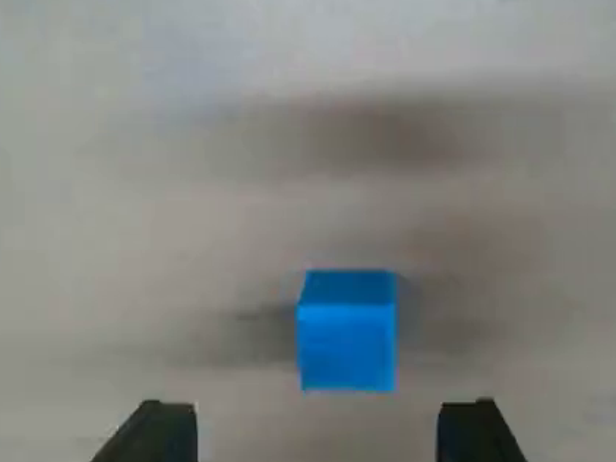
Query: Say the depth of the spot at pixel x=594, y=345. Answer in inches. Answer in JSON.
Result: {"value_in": 8.8}
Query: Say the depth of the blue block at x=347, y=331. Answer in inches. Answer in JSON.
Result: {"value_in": 7.9}
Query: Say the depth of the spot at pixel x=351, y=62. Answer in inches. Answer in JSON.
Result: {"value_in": 8.0}
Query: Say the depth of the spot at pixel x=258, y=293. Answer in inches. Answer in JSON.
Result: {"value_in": 9.3}
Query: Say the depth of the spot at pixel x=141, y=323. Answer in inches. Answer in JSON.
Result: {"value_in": 9.7}
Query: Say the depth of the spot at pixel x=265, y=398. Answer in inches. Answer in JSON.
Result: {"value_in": 9.8}
